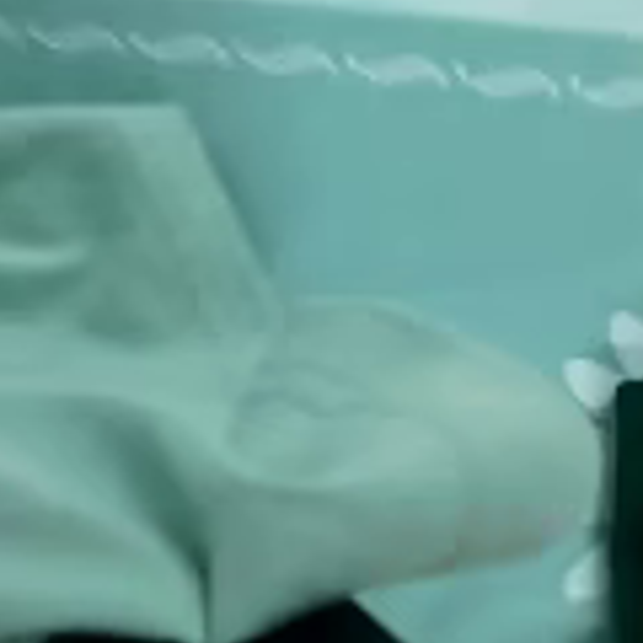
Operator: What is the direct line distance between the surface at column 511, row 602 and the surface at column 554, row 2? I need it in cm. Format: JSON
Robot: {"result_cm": 20}
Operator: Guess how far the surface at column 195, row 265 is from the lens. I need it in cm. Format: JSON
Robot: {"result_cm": 40}
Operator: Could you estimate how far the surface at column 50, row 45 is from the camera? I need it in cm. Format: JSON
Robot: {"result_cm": 41}
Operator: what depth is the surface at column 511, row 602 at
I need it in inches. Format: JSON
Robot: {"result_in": 16}
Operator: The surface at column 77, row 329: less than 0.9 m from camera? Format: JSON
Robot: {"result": true}
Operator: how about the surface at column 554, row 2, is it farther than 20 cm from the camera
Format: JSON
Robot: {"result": true}
